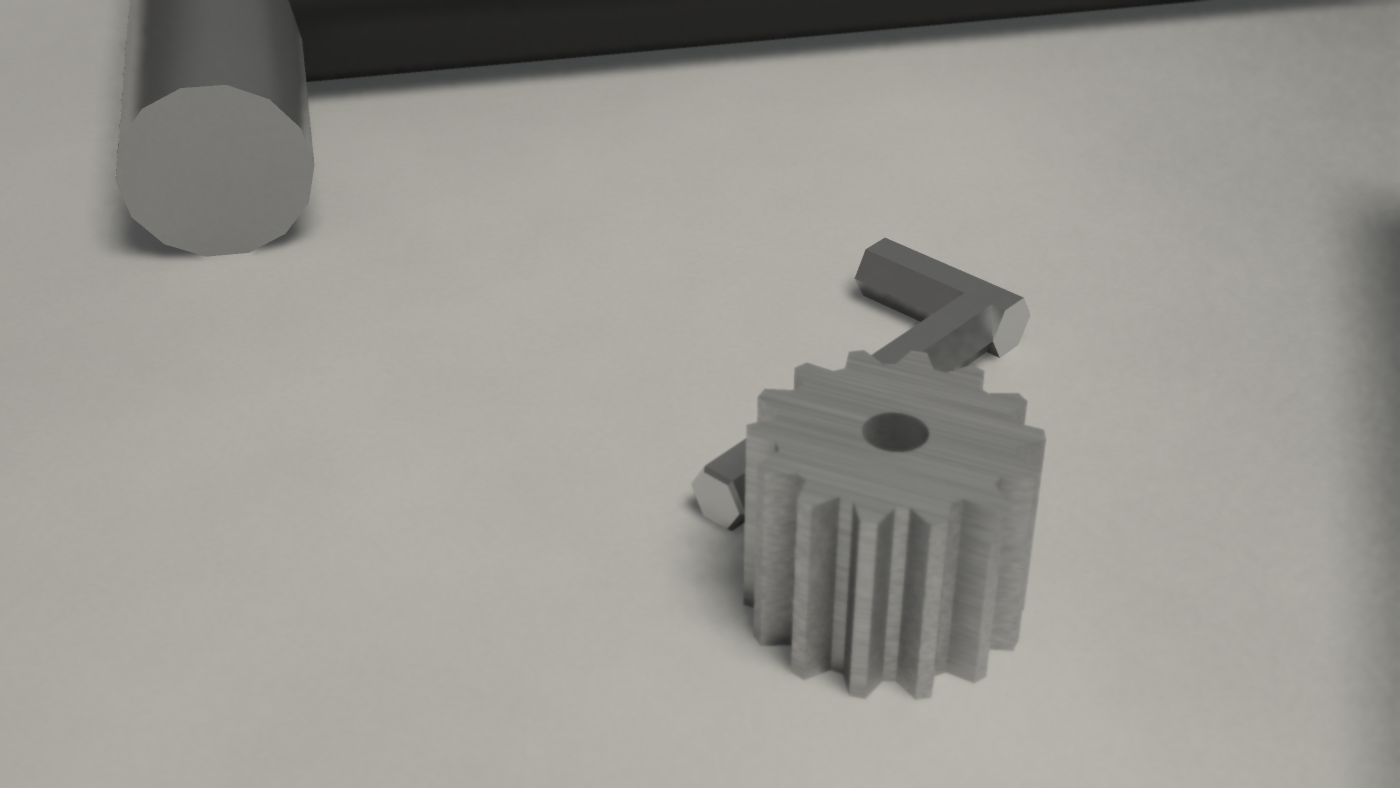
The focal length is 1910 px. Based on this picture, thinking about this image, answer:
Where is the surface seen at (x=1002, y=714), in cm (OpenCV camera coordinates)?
(3.1, 3.3, 19.7)

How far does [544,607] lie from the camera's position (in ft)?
0.692

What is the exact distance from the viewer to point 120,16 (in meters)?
0.340

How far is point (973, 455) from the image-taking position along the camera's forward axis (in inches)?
7.67

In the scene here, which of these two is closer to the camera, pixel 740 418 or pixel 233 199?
pixel 740 418

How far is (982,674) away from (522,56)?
0.504 feet

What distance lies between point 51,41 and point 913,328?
174 mm

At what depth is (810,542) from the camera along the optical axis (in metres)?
0.191

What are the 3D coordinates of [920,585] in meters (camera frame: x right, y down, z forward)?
(0.022, 0.019, 0.191)

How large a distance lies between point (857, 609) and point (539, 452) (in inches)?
2.23

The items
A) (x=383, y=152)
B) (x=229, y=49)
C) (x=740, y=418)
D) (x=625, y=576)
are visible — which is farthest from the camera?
(x=383, y=152)

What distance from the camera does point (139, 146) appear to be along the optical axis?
0.260 metres

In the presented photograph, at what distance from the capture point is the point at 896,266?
0.256 m

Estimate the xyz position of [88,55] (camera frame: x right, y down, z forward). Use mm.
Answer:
(-105, -58, 327)

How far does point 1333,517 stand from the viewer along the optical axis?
224mm

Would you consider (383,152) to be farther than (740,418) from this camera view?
Yes

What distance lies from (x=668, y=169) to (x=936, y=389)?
0.100 metres

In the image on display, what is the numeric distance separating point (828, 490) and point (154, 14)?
0.479ft

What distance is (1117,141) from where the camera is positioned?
30.1cm

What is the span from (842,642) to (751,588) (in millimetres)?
14

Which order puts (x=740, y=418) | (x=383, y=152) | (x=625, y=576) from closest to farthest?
(x=625, y=576), (x=740, y=418), (x=383, y=152)

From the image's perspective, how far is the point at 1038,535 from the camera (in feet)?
0.725

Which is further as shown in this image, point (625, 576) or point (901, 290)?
point (901, 290)
